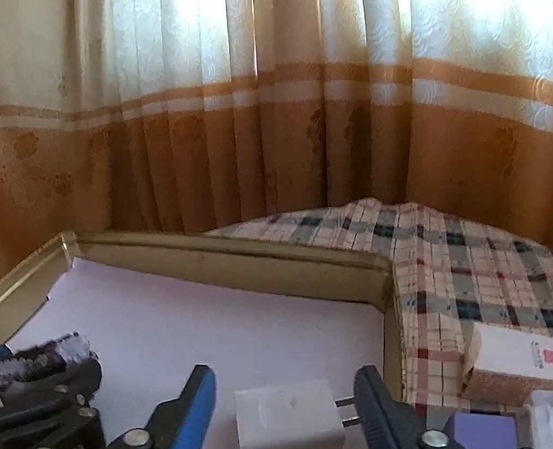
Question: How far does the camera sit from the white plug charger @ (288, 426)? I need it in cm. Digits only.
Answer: 12.4

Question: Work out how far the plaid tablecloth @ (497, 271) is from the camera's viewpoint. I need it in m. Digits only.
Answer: 0.261

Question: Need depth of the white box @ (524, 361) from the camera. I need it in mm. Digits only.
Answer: 142

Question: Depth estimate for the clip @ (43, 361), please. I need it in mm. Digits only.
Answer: 133

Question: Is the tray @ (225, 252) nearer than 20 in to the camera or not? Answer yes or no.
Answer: yes

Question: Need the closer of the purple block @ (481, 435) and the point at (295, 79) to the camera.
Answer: purple block @ (481, 435)

